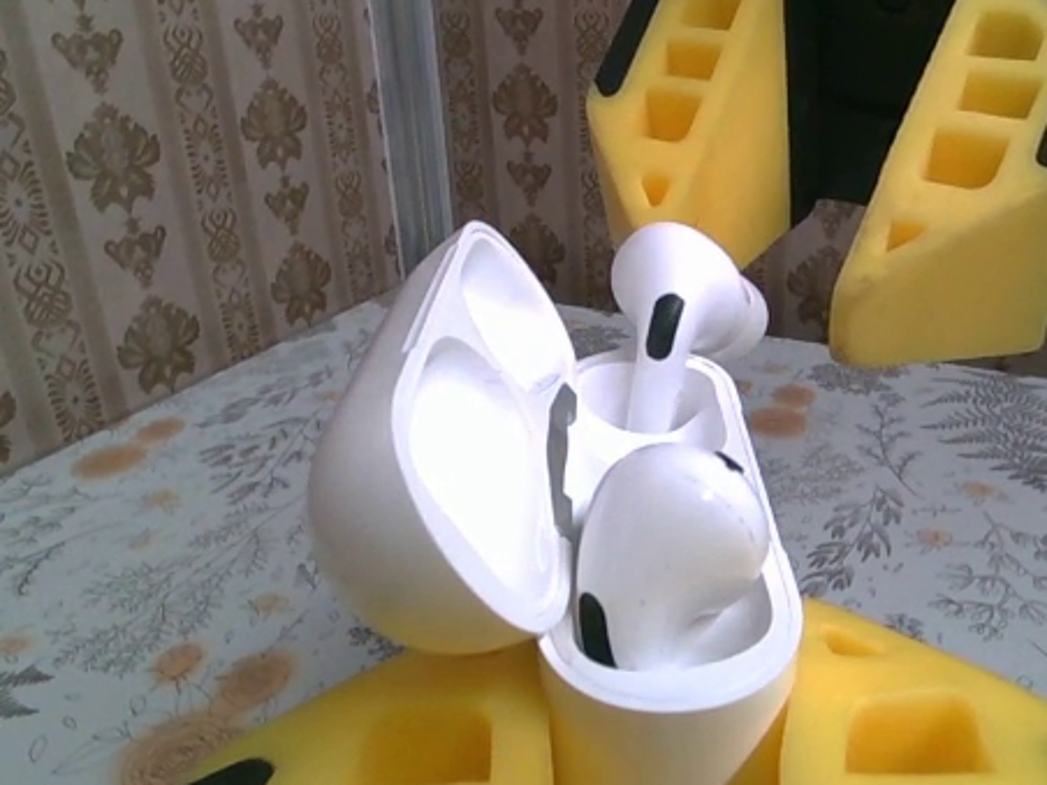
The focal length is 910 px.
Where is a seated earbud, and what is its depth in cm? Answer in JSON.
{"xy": [672, 545], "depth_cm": 7.6}
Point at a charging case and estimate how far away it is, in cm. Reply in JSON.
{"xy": [445, 529], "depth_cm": 6.6}
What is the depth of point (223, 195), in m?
0.691
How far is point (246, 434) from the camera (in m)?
0.573
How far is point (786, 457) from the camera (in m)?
0.537
